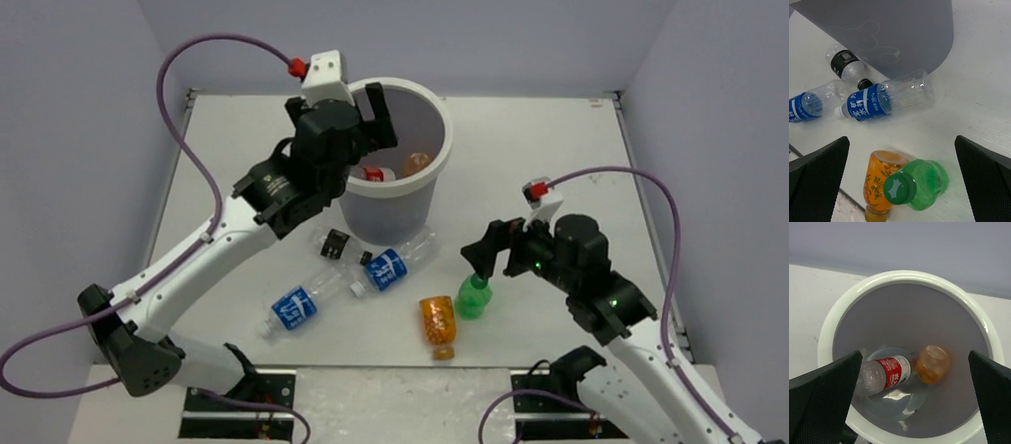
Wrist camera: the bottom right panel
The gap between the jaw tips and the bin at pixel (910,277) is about 181 millimeters.
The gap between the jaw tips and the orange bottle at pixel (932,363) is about 237 millimeters.
